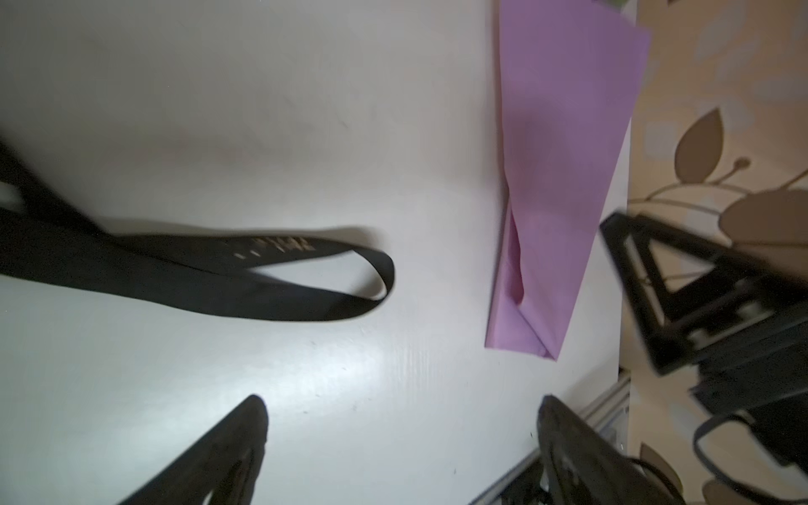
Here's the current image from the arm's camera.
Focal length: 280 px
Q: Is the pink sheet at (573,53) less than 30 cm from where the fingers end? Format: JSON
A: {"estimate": false}
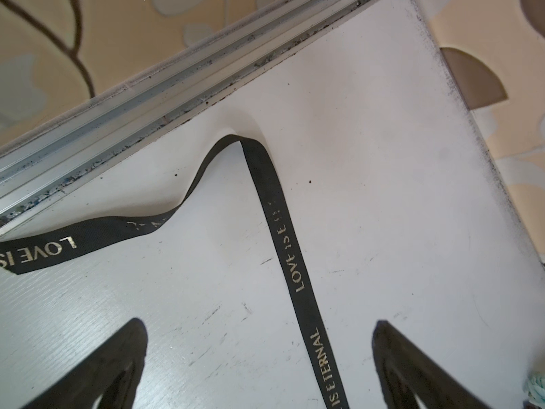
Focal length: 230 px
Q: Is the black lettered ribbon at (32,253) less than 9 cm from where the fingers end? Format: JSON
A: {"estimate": false}
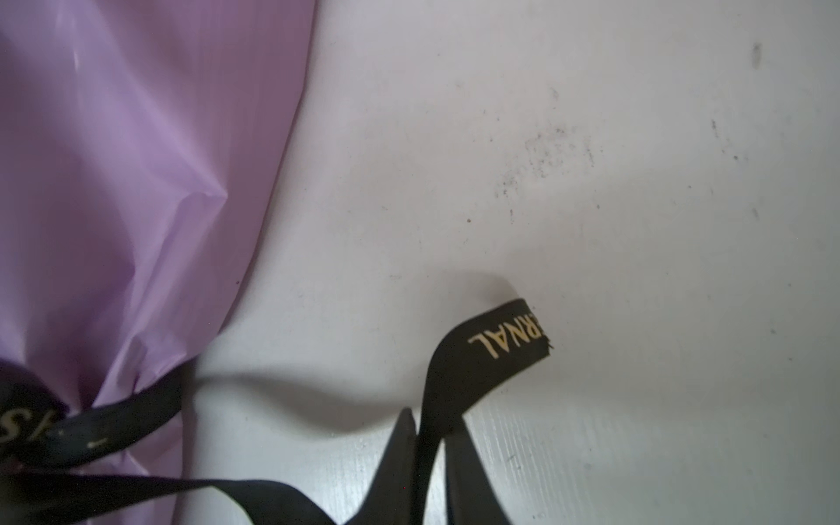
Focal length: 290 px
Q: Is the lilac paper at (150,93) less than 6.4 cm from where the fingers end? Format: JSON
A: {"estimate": false}
